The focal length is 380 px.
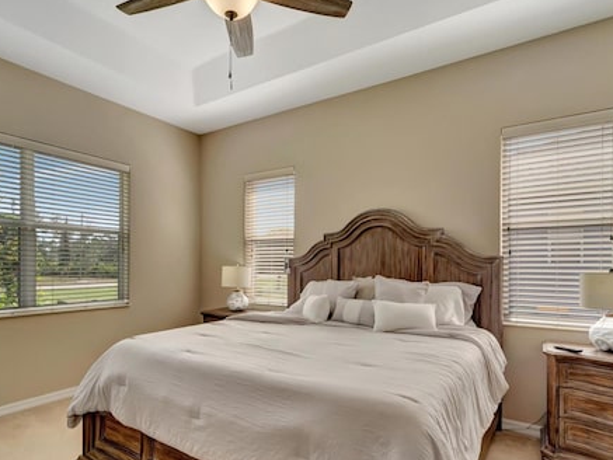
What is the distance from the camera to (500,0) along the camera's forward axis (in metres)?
2.63

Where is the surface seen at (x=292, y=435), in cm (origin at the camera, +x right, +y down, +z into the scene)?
(-6, 79, 139)

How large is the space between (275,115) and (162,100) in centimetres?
125

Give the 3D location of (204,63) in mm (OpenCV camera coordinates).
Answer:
(-1080, -1723, 4054)

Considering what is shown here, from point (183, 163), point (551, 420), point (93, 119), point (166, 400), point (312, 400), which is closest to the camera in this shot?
point (312, 400)

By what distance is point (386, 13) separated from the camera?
302 cm

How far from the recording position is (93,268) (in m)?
3.83

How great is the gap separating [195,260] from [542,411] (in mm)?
4046

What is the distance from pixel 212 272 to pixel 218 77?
2.36 meters

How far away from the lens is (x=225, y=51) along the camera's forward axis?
383cm

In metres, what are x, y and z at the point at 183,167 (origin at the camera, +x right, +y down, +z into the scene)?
(-1.60, -0.79, 4.89)

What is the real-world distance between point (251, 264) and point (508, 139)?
294cm

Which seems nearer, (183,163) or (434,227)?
(434,227)

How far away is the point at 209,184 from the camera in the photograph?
5.03 metres

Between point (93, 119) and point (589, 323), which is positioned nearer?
point (589, 323)

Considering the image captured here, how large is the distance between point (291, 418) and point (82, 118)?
12.2 feet

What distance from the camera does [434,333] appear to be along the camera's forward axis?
253 centimetres

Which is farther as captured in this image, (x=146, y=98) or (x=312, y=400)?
(x=146, y=98)

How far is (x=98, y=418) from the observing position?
2112 mm

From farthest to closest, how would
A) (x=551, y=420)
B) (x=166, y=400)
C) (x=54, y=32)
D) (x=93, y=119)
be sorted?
1. (x=93, y=119)
2. (x=54, y=32)
3. (x=551, y=420)
4. (x=166, y=400)

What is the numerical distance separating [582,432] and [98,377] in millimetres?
2942

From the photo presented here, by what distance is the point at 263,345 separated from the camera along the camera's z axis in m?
2.21

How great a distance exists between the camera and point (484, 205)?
3.20 m
